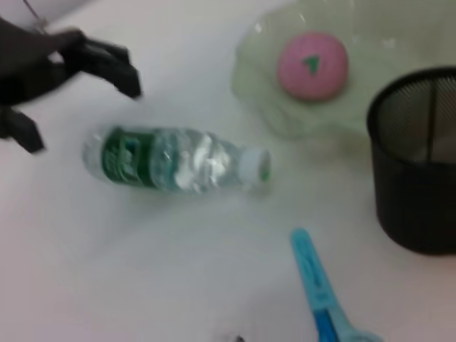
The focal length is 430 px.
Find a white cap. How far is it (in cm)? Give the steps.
Position in the image: (254, 172)
Opposite edges: (254, 148), (254, 186)
Size in pixels = 186 - 148 = 38 px
Actual size ≈ 3.1 cm
Depth = focal length · actual size / size in pixels = 430 · 3.1 / 38 = 35.1 cm
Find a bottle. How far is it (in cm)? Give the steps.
Position in the image: (164, 159)
Opposite edges: (175, 192), (178, 128)
Size in pixels = √((178 - 175)² + (192 - 128)²) = 64 px
Actual size ≈ 5.6 cm
Depth = focal length · actual size / size in pixels = 430 · 5.6 / 64 = 37.6 cm
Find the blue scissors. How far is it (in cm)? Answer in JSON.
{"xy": [335, 328], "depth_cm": 28.4}
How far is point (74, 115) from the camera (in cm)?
54.0
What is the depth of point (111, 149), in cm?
38.7
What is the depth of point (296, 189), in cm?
36.8
